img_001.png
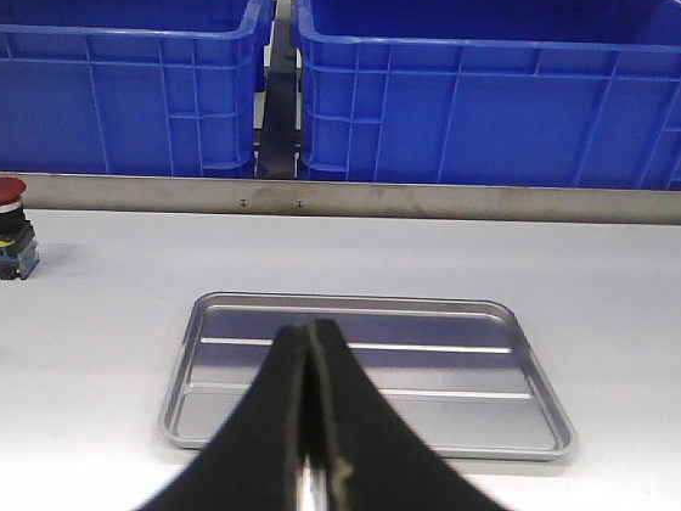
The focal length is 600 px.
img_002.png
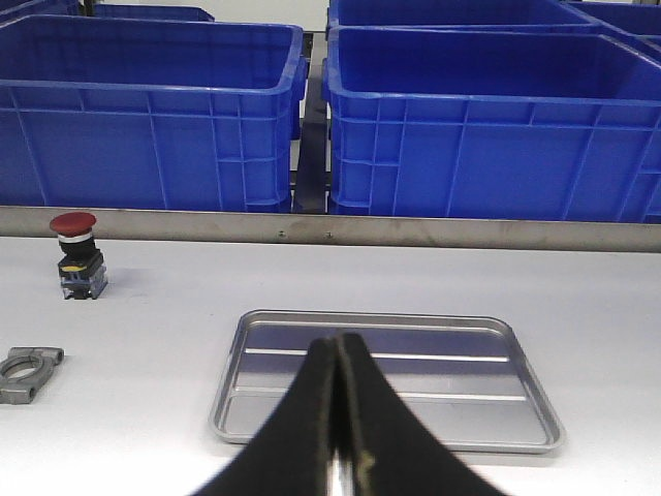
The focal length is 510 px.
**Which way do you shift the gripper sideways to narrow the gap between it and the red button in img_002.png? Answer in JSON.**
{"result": "left"}

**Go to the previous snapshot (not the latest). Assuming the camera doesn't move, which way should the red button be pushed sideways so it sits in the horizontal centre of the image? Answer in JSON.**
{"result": "right"}

